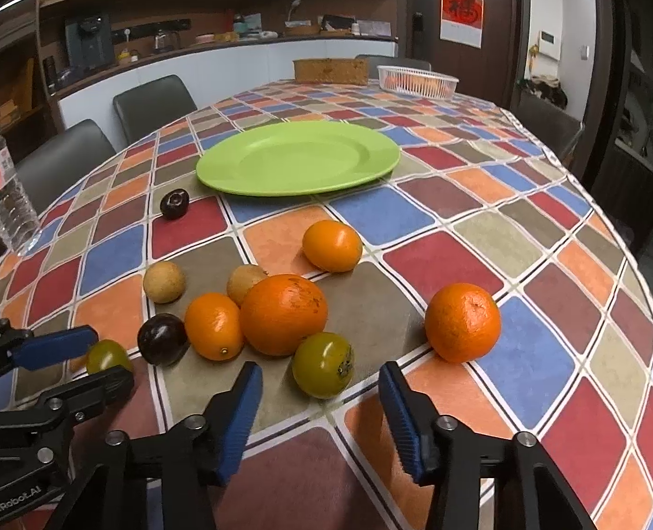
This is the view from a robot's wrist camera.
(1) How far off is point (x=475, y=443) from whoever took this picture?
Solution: 6.1 cm.
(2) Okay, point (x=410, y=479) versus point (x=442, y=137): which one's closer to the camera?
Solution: Point (x=410, y=479).
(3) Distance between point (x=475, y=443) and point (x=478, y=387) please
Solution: 7.1 cm.
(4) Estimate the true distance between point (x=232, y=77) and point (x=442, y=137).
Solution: 151.5 cm.
